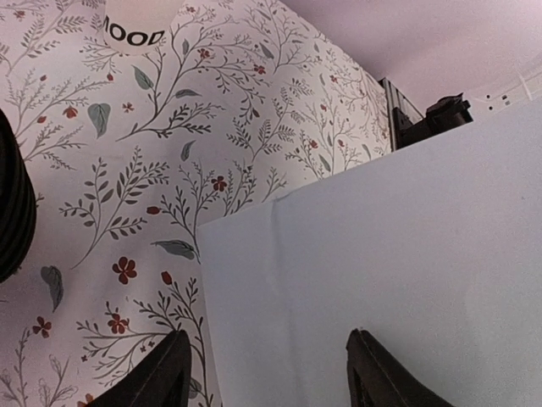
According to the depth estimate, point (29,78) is 0.167 m from the camera.
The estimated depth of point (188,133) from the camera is 0.239 m.
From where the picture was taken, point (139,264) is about 0.176 m away.
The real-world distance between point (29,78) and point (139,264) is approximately 0.182 m.
